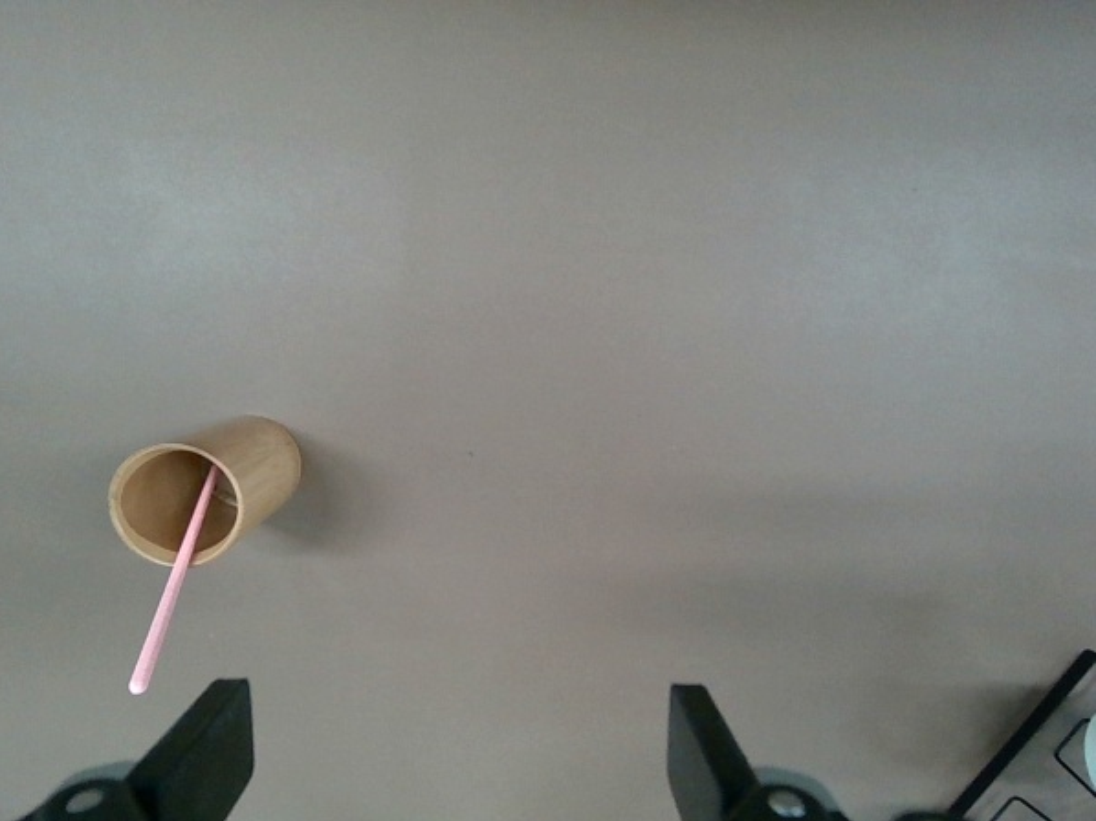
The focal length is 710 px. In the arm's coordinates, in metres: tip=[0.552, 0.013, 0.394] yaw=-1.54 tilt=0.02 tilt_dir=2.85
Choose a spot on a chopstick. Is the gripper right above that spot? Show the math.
Chopstick: pixel (173, 596)
Going straight down, the gripper lands at: (499, 450)
Offset right in the picture ≈ -0.188 m
Offset up in the picture ≈ -0.062 m
Picture right, in the arm's axes = (cos(yaw), sin(yaw)) = (cos(-1.54), sin(-1.54)) = (0.031, -1.000)
Picture up, in the arm's axes = (-sin(yaw), cos(yaw)) = (1.000, 0.031)
Move = offset right × picture right + offset up × picture up = -0.188 × (0.031, -1.000) + (-0.062) × (1.000, 0.031) = (-0.068, 0.186) m
Target = tip + move = (0.552, 0.013) + (-0.068, 0.186) = (0.484, 0.199) m
Distance to move = √((-0.068)² + 0.186²) = 0.198 m
Lined up (within 0.02 m)? 0.198 ≥ 0.02, so no
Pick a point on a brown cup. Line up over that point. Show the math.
Brown cup: pixel (191, 488)
Going straight down, the gripper lands at: (499, 450)
Offset right in the picture ≈ -0.225 m
Offset up in the picture ≈ -0.021 m
Picture right, in the arm's axes = (cos(yaw), sin(yaw)) = (cos(-1.54), sin(-1.54)) = (0.031, -1.000)
Picture up, in the arm's axes = (-sin(yaw), cos(yaw)) = (1.000, 0.031)
Move = offset right × picture right + offset up × picture up = -0.225 × (0.031, -1.000) + (-0.021) × (1.000, 0.031) = (-0.028, 0.224) m
Target = tip + move = (0.552, 0.013) + (-0.028, 0.224) = (0.524, 0.237) m
Distance to move = √((-0.028)² + 0.224²) = 0.226 m
Lined up to begin with (within 0.02 m)? 0.226 ≥ 0.02, so no
